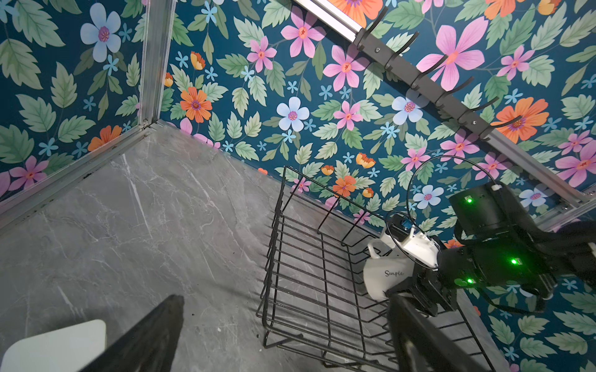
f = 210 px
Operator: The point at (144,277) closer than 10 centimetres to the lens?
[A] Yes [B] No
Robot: B
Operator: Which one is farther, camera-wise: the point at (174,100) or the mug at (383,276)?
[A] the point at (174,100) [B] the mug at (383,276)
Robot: A
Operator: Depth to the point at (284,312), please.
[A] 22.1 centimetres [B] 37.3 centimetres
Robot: B
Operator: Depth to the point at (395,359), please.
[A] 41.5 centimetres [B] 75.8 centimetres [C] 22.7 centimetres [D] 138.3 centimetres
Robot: A
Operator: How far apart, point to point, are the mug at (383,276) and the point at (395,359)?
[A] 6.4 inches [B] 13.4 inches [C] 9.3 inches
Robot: A
